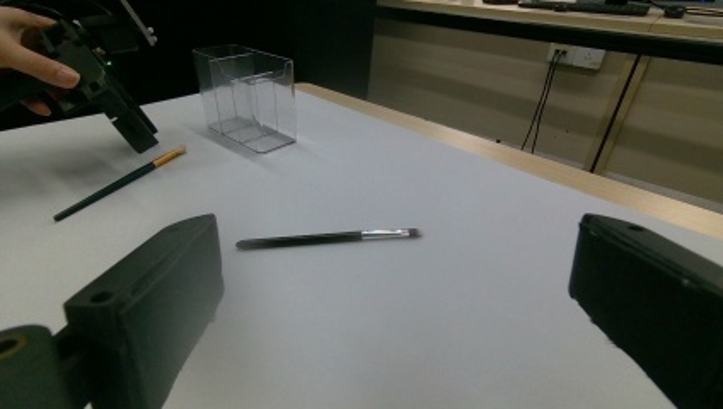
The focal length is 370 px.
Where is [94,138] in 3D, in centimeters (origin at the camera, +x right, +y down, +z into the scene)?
(-33.9, -8.3, 46.9)

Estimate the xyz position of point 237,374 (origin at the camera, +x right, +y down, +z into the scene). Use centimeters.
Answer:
(-7.0, 9.7, 20.9)

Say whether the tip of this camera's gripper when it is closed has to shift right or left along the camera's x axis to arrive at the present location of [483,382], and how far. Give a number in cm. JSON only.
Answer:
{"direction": "right", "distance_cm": 6.0}

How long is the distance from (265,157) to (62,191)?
0.201m

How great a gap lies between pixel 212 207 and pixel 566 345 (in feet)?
1.001

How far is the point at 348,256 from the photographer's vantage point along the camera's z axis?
0.967 feet

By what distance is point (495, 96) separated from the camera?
1492 mm

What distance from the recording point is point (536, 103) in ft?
4.614

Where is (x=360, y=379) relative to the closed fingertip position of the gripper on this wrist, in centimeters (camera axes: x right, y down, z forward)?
(-0.9, 9.2, 9.5)

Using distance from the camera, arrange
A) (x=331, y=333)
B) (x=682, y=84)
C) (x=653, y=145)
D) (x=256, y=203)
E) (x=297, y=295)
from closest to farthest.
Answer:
(x=331, y=333) < (x=297, y=295) < (x=256, y=203) < (x=682, y=84) < (x=653, y=145)

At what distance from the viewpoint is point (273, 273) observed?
0.277 metres

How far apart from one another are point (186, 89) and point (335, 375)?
867 millimetres

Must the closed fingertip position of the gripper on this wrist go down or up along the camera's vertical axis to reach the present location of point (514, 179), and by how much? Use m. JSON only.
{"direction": "up", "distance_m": 0.033}

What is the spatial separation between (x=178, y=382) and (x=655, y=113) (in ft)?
5.020

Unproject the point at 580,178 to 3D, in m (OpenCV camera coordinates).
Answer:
(0.270, -0.032, 0.453)

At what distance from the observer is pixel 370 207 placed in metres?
0.355

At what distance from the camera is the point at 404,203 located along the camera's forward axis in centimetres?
36.2

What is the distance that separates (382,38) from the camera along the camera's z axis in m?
1.724

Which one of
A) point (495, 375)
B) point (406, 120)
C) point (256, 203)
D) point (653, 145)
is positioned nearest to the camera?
point (495, 375)

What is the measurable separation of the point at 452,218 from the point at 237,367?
218 mm

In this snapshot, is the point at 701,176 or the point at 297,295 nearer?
the point at 297,295

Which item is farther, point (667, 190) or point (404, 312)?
point (667, 190)

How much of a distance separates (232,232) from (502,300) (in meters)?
0.220

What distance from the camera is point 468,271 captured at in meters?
0.283

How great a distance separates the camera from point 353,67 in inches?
52.69

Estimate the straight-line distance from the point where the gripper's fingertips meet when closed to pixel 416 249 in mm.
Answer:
197

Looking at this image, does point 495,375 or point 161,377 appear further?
point 495,375
